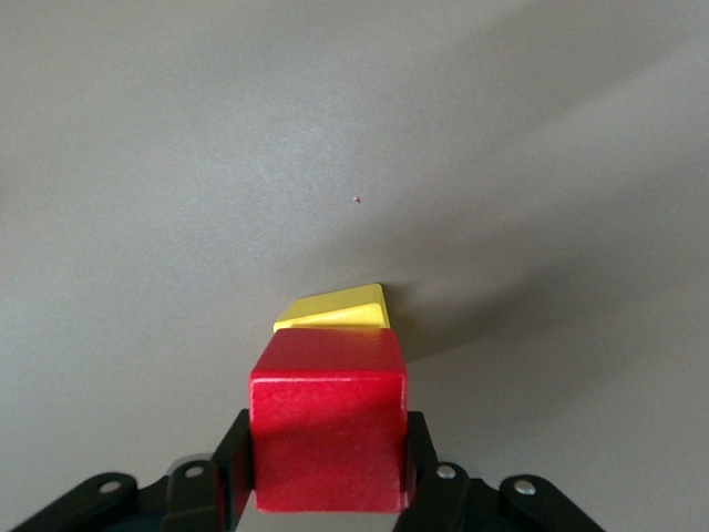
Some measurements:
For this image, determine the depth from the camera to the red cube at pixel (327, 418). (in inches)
5.5 in
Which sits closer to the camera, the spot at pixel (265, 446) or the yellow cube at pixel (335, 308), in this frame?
The spot at pixel (265, 446)
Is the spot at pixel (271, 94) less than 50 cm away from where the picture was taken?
Yep
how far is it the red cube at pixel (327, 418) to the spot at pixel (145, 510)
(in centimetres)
5.5 cm
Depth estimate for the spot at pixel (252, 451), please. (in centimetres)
14.3 cm
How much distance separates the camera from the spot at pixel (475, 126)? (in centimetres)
22.0 cm
